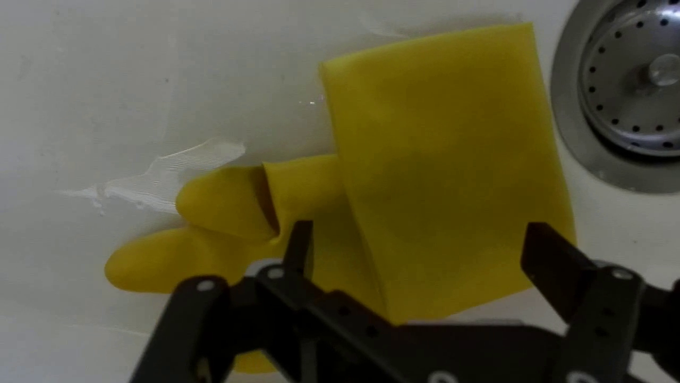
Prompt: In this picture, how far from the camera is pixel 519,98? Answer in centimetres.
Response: About 15.8 centimetres.

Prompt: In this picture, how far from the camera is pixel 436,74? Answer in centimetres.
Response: About 15.2 centimetres.

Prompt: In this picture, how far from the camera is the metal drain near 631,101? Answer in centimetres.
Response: About 18.7 centimetres.

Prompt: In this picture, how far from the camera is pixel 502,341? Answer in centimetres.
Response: About 9.0 centimetres.

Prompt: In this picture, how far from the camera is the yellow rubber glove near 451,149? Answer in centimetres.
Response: About 15.8 centimetres.

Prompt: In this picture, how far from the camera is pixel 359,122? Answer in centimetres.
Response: About 15.1 centimetres.

